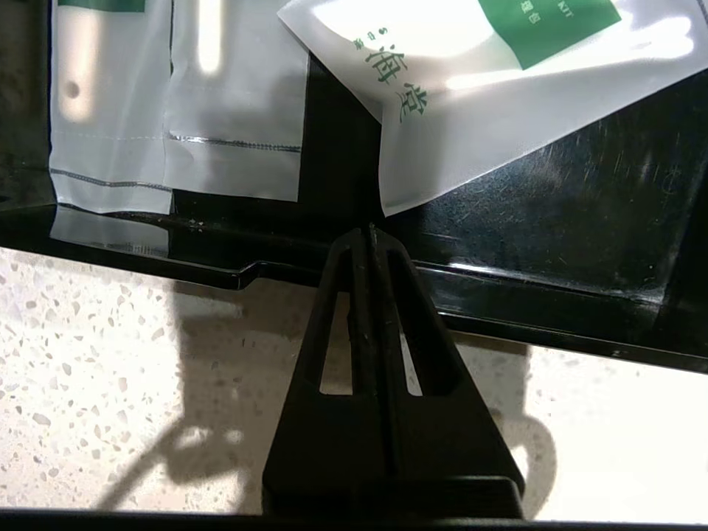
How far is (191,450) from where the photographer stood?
0.549 ft

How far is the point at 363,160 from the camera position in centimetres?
14.4

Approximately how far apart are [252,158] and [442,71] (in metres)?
0.061

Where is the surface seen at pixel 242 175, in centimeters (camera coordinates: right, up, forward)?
(-3.5, 2.8, 14.8)

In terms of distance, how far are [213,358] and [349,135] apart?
0.087 metres

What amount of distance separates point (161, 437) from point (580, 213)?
0.157m

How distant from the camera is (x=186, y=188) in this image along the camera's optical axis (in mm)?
150

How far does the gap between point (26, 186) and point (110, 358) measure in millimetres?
64

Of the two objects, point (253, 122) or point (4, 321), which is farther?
point (4, 321)

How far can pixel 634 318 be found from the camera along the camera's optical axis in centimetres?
14.1

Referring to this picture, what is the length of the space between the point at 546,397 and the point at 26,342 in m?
0.181

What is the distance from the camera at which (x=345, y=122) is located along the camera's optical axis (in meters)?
0.143

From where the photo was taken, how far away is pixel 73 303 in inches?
6.40

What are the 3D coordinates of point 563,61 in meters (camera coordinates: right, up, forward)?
(0.052, 0.051, 0.122)

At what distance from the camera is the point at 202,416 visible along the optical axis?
0.165 metres

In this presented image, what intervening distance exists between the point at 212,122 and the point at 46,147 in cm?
5.6

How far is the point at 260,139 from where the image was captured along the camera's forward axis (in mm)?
145

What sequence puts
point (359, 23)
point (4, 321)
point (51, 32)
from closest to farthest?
point (359, 23)
point (51, 32)
point (4, 321)

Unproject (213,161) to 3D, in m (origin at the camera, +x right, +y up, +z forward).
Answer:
(-0.044, 0.033, 0.148)

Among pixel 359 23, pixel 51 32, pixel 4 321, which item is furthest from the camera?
pixel 4 321

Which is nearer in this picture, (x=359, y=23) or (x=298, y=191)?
(x=359, y=23)

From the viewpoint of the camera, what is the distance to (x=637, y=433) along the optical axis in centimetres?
15.7
